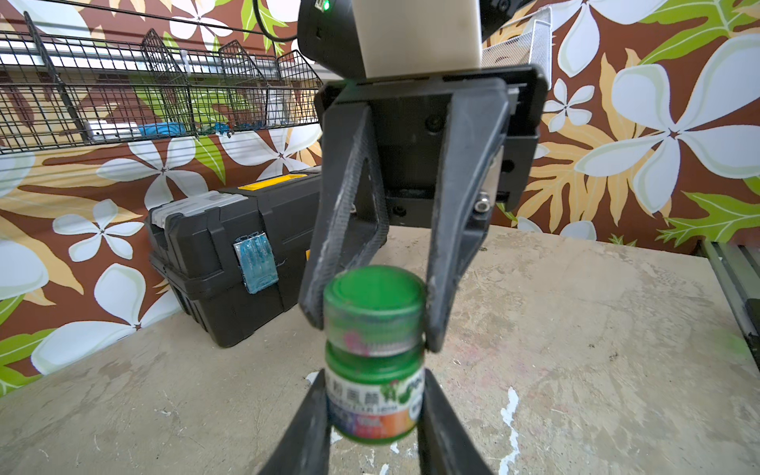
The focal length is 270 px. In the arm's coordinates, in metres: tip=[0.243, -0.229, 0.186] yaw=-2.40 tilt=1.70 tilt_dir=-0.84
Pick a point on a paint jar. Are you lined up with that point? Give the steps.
Paint jar: pixel (371, 405)
Where the gripper would land if lowered vertically: (377, 384)
Offset right in the image ≈ 0.000 m
Offset up in the image ≈ -0.022 m
Image right, in the arm's axes = (cos(yaw), sin(yaw)) = (cos(-2.40), sin(-2.40)) = (-0.737, -0.675)
Image up, in the arm's axes = (-sin(yaw), cos(yaw)) = (0.675, -0.737)
Move = offset right × image right + offset up × image up = 0.000 × (-0.737, -0.675) + (-0.022) × (0.675, -0.737) = (-0.015, 0.016) m
Target = tip + move = (0.243, -0.229) + (-0.015, 0.016) = (0.228, -0.213) m
Distance to move = √((-0.015)² + 0.016²) = 0.022 m
Lined up (within 0.02 m)? 0.022 ≥ 0.02, so no
